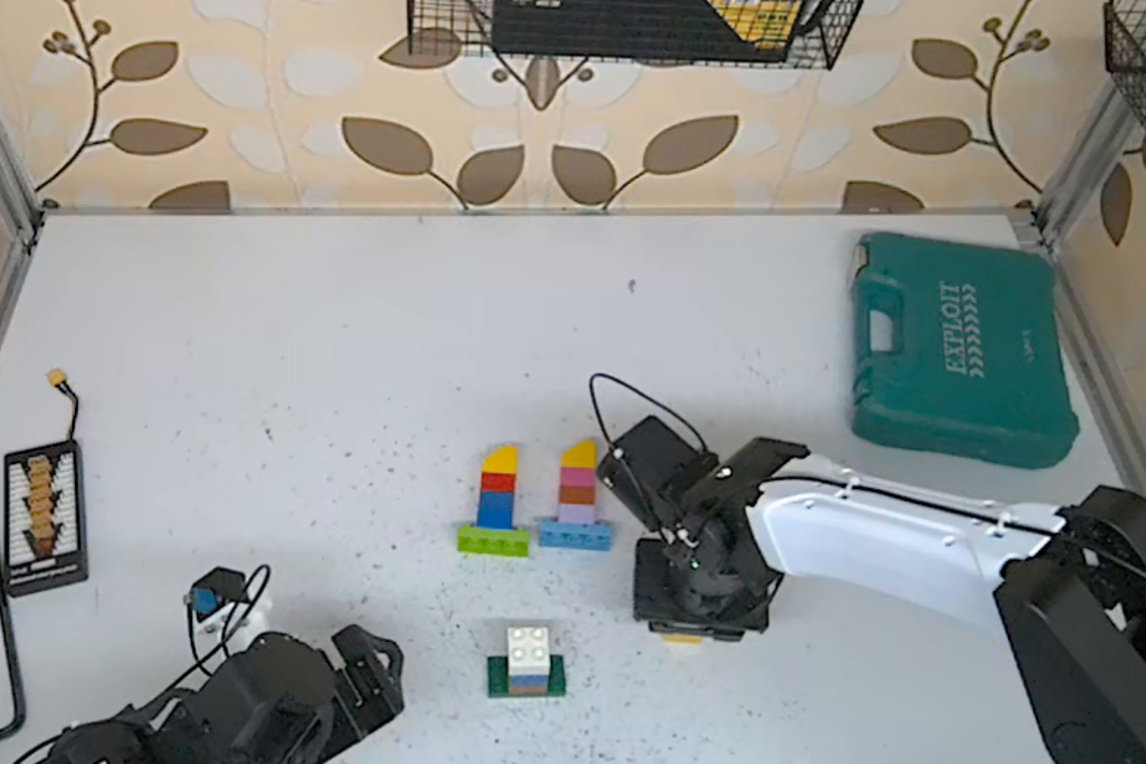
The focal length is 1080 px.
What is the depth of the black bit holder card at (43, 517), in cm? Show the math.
Real size ≈ 12.9 cm
Edge pixels: (43, 448), (43, 586)
Apparent size = 586 − 448 = 138 px
Depth = focal length × real size / apparent size = 1080 × 12.9 / 138 = 101.0 cm
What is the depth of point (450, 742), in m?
0.864
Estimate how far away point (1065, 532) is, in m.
0.520
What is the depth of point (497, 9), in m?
0.857
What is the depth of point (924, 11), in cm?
105.3
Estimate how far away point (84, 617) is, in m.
0.939
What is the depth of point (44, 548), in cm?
95.0
